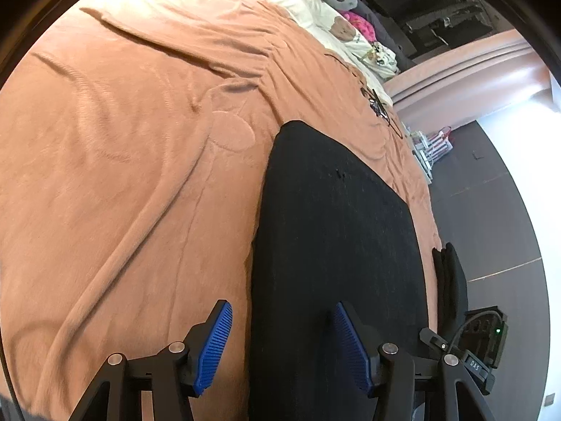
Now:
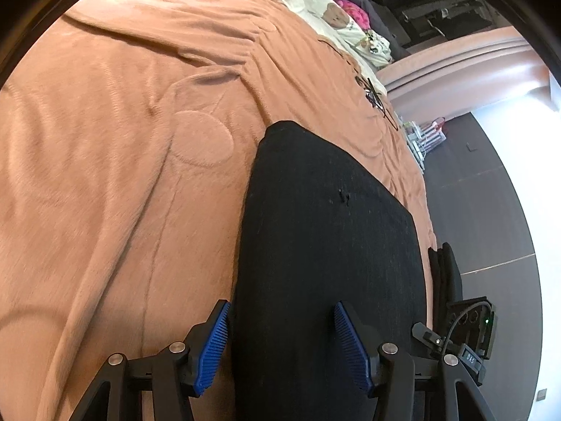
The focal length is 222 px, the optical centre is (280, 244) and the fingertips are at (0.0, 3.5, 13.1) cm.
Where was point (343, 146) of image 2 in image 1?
[345, 144]
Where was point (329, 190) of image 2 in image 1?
[333, 180]
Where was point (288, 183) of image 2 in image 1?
[297, 165]
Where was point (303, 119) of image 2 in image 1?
[311, 123]
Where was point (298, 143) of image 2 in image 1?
[306, 137]
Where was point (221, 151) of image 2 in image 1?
[246, 141]
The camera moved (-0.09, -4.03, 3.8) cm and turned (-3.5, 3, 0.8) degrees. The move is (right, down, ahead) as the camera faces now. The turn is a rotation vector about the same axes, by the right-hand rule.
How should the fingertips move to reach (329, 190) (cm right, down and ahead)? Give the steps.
In image 1: (333, 180)
Lens distortion: too large to triangulate
Estimated depth: about 16.6 cm
Right of the camera: about 3.8 cm
Down from the camera: about -4.2 cm
Offset = (right, down, depth) - fingertips = (3.8, -4.2, 16.6) - (0.0, 3.5, 13.1) = (3.8, -7.7, 3.5) cm
Would closing now pinch that exact spot? no
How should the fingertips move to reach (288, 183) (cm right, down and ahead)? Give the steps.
In image 1: (297, 165)
Lens distortion: too large to triangulate
Estimated depth: about 14.3 cm
Right of the camera: about 0.5 cm
Down from the camera: about -4.1 cm
Offset = (right, down, depth) - fingertips = (0.5, -4.1, 14.3) - (0.0, 3.5, 13.1) = (0.5, -7.6, 1.2) cm
Would closing now pinch that exact spot? no
